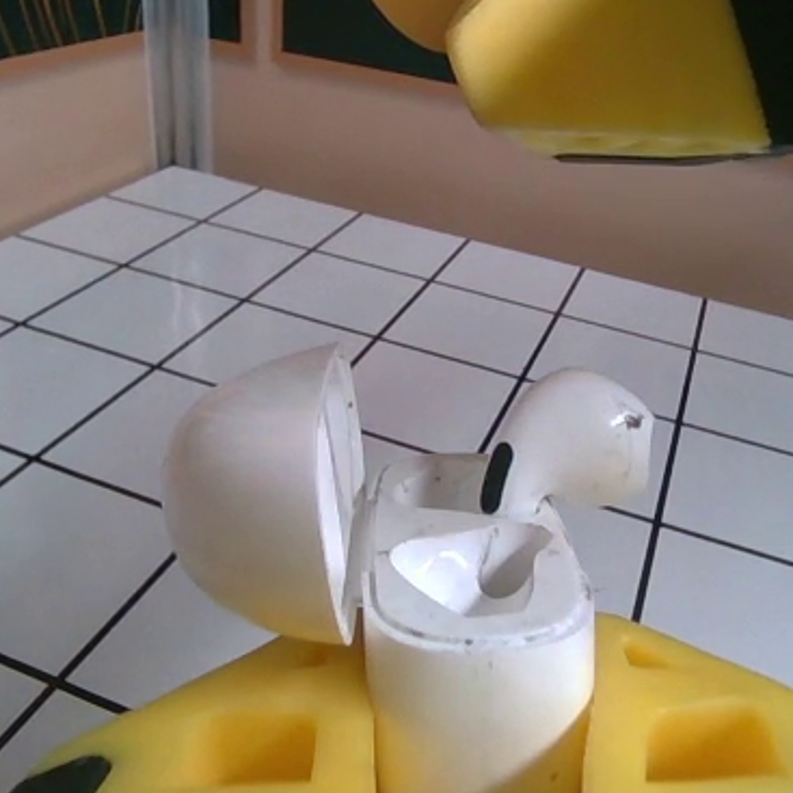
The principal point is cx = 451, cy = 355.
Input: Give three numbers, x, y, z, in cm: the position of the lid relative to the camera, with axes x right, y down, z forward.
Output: (-1.6, 0.9, 7.3)
